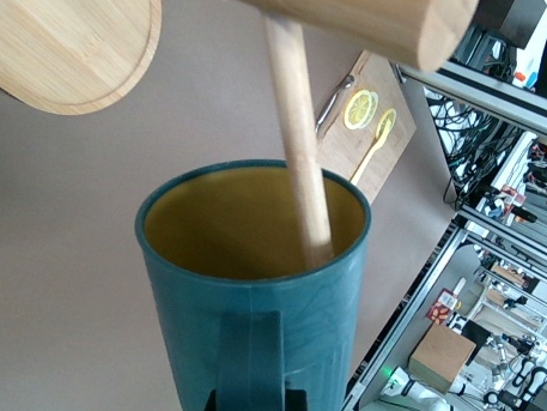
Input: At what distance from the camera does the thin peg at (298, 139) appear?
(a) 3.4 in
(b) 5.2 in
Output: b
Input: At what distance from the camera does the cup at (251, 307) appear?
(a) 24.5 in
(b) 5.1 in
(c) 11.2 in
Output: b
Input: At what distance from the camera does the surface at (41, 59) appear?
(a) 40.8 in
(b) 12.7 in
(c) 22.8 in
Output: b
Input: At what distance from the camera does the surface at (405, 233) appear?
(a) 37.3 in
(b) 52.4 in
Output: b
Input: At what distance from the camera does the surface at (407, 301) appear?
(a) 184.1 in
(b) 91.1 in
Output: b
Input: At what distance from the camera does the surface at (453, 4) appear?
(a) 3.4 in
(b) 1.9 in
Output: a
